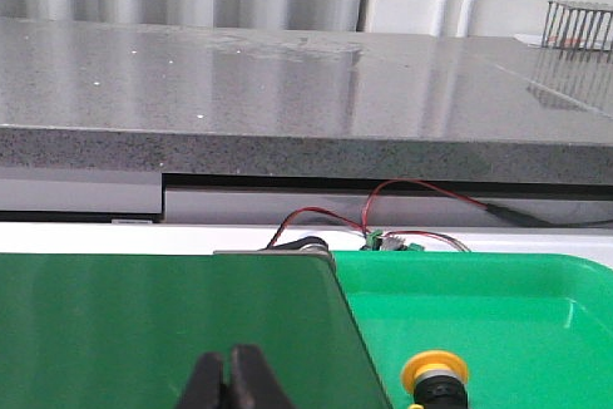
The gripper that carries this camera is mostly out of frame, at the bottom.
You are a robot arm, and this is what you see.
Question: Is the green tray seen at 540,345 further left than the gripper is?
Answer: Nope.

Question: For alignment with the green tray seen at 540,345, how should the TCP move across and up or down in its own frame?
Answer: 21.5 cm right, 15.6 cm down.

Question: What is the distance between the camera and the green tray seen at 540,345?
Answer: 43.2 cm.

